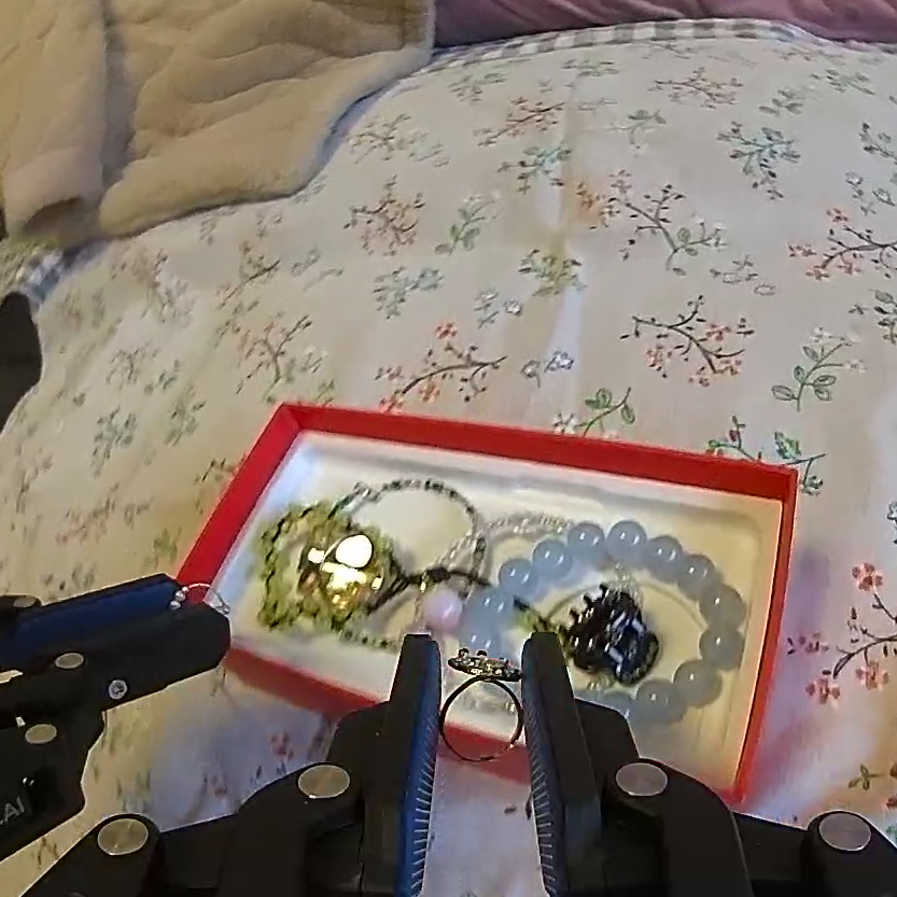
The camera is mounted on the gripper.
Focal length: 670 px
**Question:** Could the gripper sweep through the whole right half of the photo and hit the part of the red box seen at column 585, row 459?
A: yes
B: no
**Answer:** A: yes

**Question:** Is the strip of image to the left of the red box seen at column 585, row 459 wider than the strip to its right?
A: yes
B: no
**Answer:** A: yes

